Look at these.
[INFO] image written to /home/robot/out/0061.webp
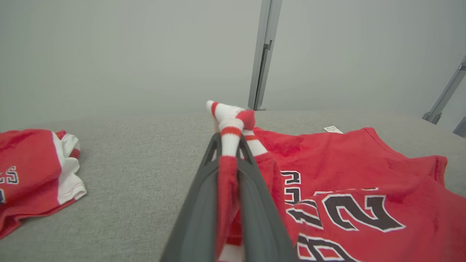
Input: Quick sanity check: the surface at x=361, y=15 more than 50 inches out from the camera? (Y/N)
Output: N.
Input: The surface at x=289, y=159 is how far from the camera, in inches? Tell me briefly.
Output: Approximately 10.1 inches.
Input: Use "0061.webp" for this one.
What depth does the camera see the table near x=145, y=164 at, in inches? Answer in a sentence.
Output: Its depth is about 9.8 inches.
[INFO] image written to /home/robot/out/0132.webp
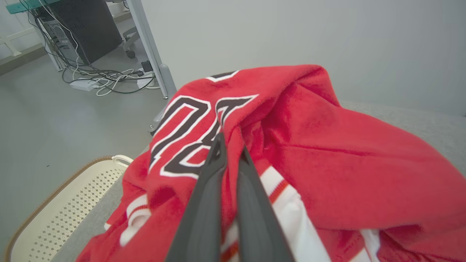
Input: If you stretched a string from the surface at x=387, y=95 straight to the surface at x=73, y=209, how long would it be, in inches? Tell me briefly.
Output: ~35.9 inches
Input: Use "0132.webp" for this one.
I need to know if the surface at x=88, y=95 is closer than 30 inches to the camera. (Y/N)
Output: N.
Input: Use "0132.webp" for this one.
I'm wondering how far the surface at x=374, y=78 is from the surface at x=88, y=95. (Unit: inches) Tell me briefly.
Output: ~60.4 inches
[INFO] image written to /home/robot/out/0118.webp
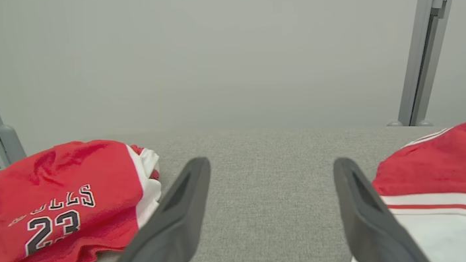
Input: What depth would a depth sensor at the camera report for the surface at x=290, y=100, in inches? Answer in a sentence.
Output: It's 28.7 inches away.
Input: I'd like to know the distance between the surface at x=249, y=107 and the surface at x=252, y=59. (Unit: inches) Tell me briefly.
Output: About 4.4 inches.
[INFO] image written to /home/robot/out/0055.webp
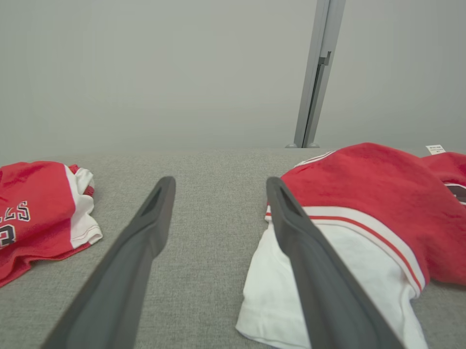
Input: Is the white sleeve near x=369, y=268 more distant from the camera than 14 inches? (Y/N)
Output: N.
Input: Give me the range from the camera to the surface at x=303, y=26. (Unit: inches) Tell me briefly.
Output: 22.3 inches from the camera.
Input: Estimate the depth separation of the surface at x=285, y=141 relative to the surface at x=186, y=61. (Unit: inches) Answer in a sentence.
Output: The gap is 5.5 inches.
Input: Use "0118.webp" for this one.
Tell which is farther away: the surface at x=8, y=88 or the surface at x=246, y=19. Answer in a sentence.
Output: The surface at x=8, y=88 is the more distant one.
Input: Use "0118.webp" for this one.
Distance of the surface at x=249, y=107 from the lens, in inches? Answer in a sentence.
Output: The camera is 29.7 inches from the surface at x=249, y=107.
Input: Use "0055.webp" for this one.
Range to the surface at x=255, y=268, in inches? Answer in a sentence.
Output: The depth is 7.2 inches.
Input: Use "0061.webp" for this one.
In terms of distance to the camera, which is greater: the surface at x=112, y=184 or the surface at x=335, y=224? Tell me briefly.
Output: Farther: the surface at x=112, y=184
